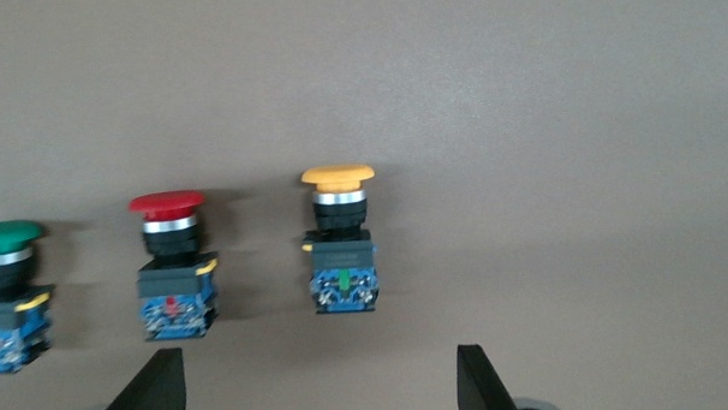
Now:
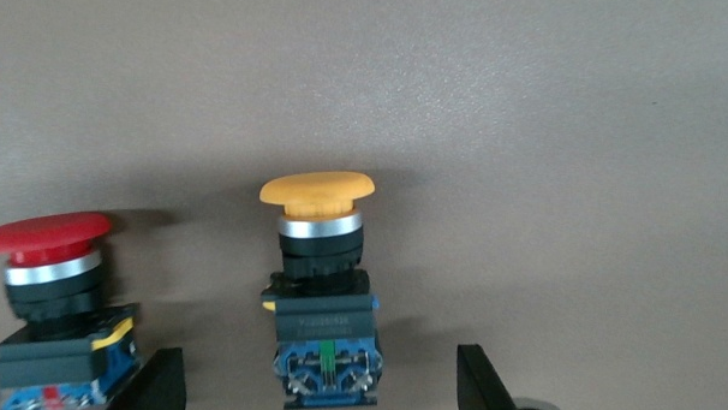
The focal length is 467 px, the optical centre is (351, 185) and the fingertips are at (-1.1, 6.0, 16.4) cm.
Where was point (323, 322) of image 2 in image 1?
[341, 257]
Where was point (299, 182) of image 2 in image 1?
[326, 169]
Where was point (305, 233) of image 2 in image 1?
[331, 201]
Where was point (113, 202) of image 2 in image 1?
[204, 184]
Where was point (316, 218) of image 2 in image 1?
[337, 191]
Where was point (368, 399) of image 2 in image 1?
[369, 308]
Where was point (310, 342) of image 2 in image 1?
[333, 270]
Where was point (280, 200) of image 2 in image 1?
[314, 180]
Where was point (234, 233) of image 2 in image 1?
[283, 205]
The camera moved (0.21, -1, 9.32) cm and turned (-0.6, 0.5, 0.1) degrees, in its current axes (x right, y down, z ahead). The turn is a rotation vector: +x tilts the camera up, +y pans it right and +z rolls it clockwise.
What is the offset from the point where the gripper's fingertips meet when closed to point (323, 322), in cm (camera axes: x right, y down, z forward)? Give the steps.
In image 1: (341, 257)
Lens distortion: small
With the camera's turn undone = (341, 257) rotated by (0.6, -0.5, -0.1) degrees = (337, 252)
Disparity in y = 252 − 322 = -70 px
Pixels from centre = 252 − 185 = 67 px
Depth = (focal length × move down − pixels from centre × move ahead) / disparity = (467 × (-1) − 67 × 9.32) / (-70) = (-467 − 624.44) / (-70) = -1091.44 / (-70) = 15.6 cm
Right of the camera = (x − centre x) × depth / focal length = (323 − 351) × 15.6 / 467 = -0.9 cm
Down from the camera = (y − centre y) × depth / focal length = (322 − 185) × 15.6 / 467 = 4.6 cm
From the fingertips = (right, down, depth) − fingertips = (-0.9, 4.6, 15.6) − (-1.1, 6.0, 16.4) = (0.2, -1.4, -0.8) cm
Between the fingers? maybe
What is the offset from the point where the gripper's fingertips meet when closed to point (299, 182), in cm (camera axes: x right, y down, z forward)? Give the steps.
In image 1: (326, 169)
Lens distortion: small
With the camera's turn undone = (326, 169) rotated by (0.6, -0.5, -0.1) degrees = (322, 164)
Disparity in x = 322 − 299 = 23 px
Pixels from centre = 322 − 351 = -29 px
Depth = (focal length × move right − pixels from centre × move ahead) / disparity = (467 × 0.21 − (-29) × 9.32) / 23 = (98.07 − (-270.28)) / 23 = 368.35 / 23 = 16.0 cm
Right of the camera = (x − centre x) × depth / focal length = (299 − 351) × 16.0 / 467 = -1.8 cm
Down from the camera = (y − centre y) × depth / focal length = (182 − 185) × 16.0 / 467 = -0.1 cm
From the fingertips = (right, down, depth) − fingertips = (-1.8, -0.1, 16.0) − (-1.1, 6.0, 16.4) = (-0.7, -6.1, -0.4) cm
Between the fingers? no
